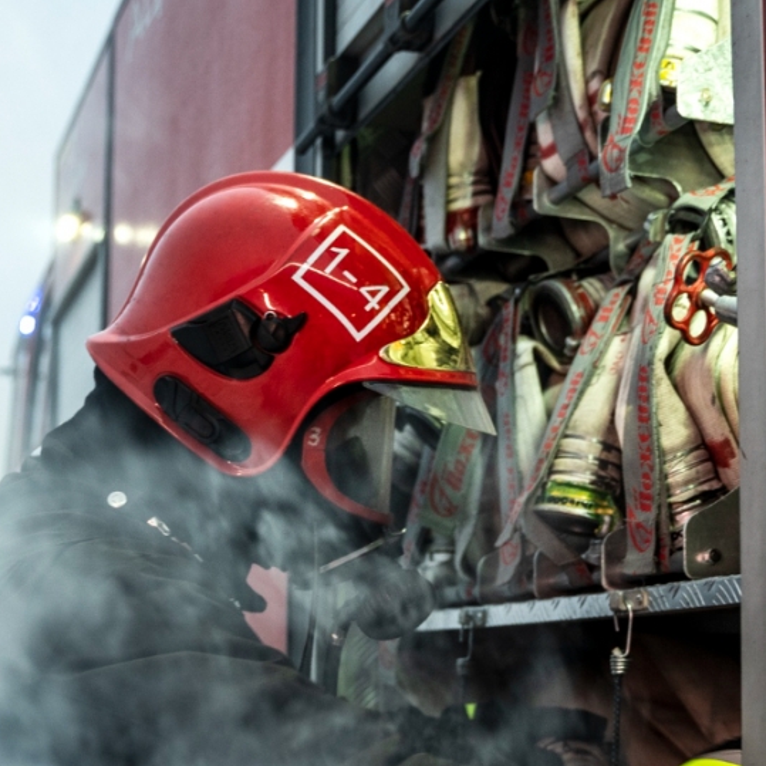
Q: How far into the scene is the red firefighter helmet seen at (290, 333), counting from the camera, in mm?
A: 1218 mm.
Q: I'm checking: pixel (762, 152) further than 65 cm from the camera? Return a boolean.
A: true
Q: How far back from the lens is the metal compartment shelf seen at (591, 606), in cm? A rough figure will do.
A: It's 128 cm away.
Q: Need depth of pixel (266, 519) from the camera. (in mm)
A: The camera is 1237 mm from pixel (266, 519).
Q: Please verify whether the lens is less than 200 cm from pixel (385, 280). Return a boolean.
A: true
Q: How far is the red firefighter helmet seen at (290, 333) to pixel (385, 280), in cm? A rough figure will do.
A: Approximately 10 cm.
